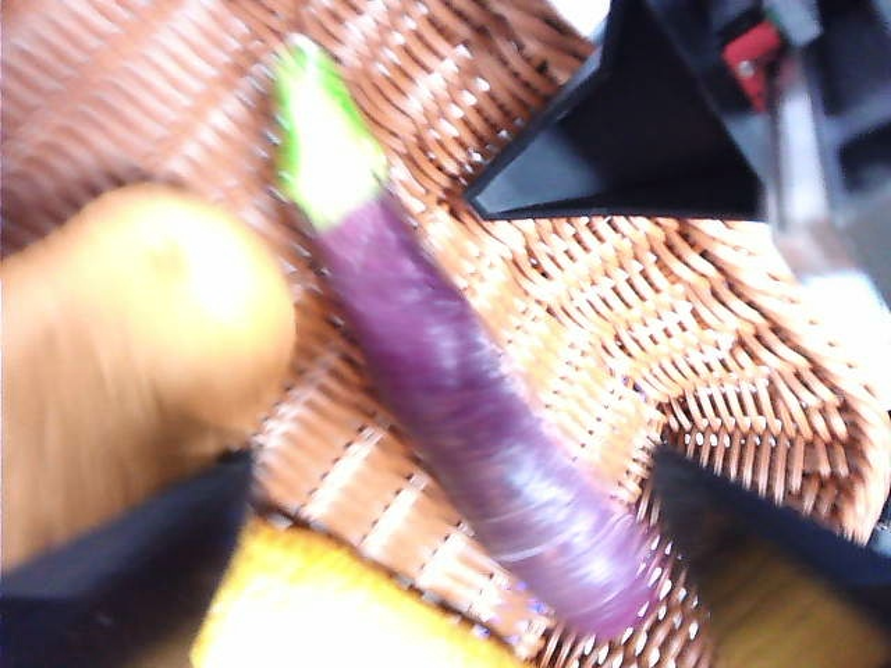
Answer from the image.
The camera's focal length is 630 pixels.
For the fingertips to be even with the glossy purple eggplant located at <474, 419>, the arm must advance 2in.
